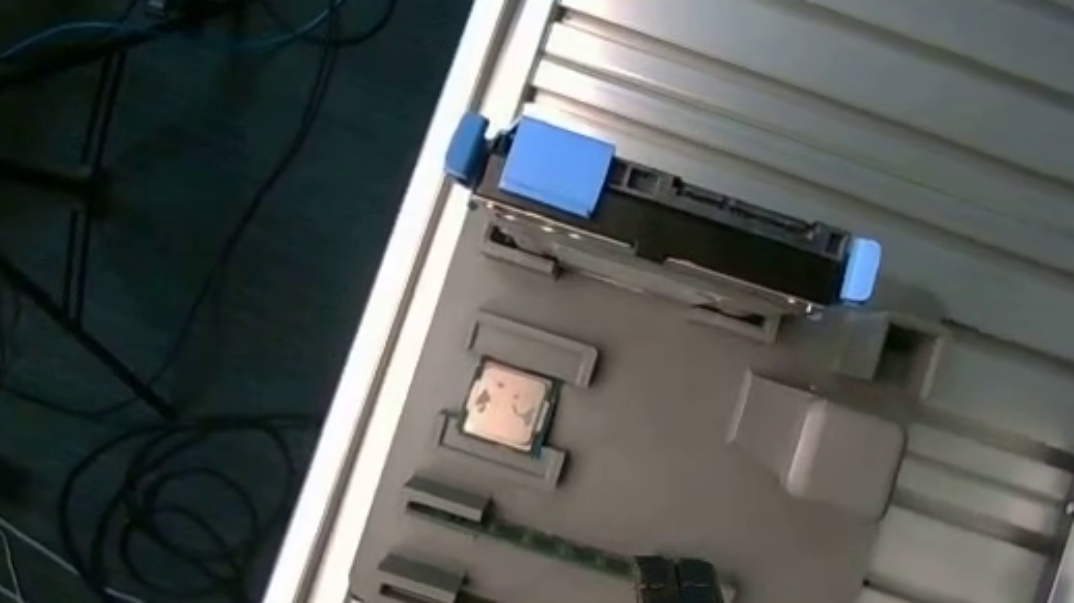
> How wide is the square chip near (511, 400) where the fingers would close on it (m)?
About 0.035 m across.
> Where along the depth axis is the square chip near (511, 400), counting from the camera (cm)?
Maybe 35.7 cm.
